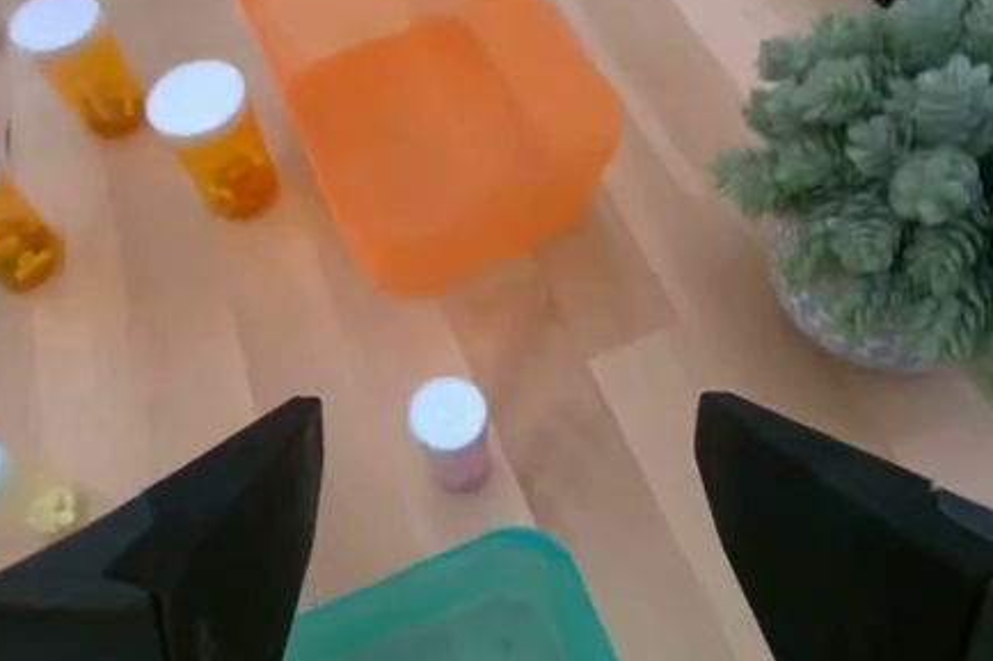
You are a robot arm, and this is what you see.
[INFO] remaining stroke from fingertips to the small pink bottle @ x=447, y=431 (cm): 12
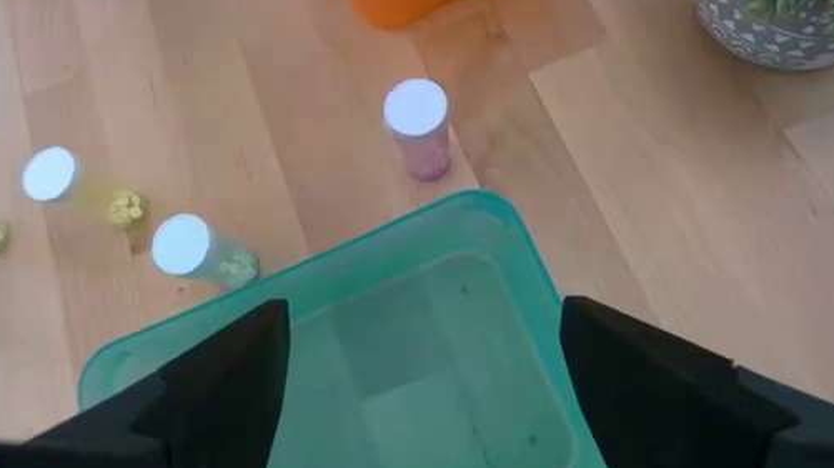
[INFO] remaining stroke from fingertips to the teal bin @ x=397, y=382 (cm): 12
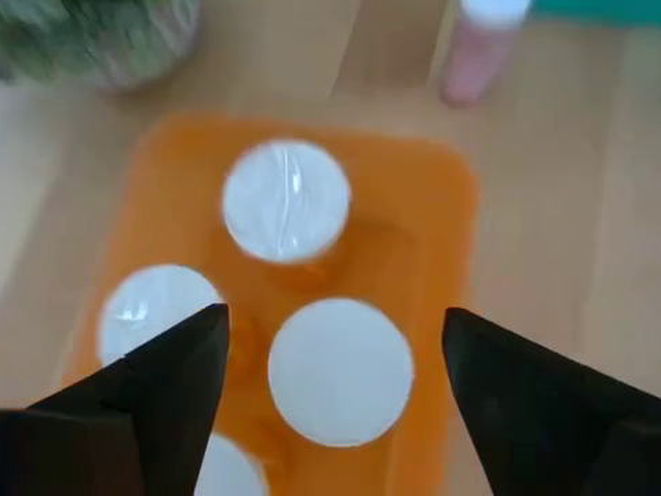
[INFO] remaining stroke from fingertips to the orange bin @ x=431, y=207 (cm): 9
